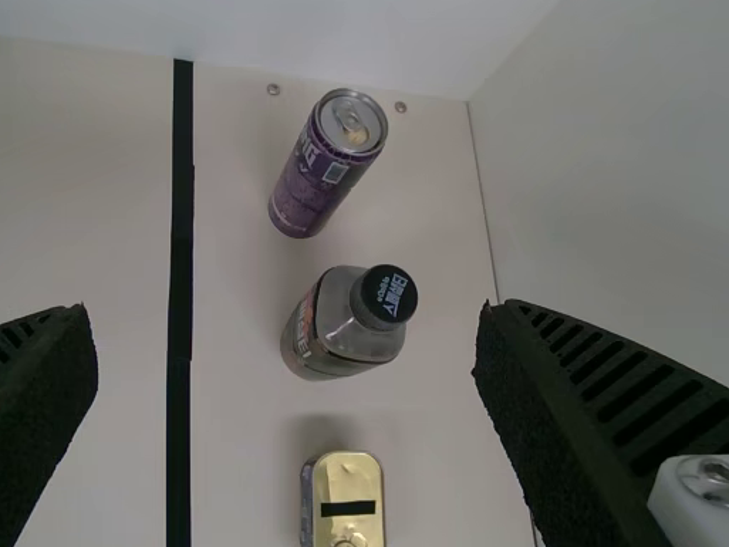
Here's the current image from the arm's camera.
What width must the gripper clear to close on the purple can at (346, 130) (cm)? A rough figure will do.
about 5 centimetres

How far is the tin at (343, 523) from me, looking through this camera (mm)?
about 408 millimetres

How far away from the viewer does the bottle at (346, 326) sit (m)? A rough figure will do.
about 0.36 metres

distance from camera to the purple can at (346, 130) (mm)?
about 389 millimetres

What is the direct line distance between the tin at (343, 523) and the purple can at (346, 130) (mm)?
about 284 millimetres

